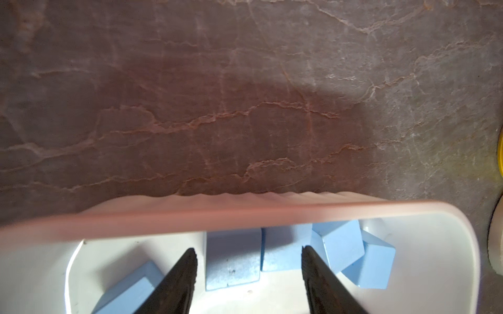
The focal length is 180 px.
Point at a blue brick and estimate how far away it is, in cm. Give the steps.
Position in the image: (233, 247)
Opposite edges: (206, 259), (260, 259)
Size in pixels = 260 - 206 = 54 px
Physical size ≈ 2.9 cm
Depth = focal length × physical size / size in pixels = 180 × 2.9 / 54 = 9.7 cm
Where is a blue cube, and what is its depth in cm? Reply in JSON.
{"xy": [369, 272], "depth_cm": 12.5}
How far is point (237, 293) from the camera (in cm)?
12.8
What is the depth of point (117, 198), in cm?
10.4
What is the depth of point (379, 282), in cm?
12.9
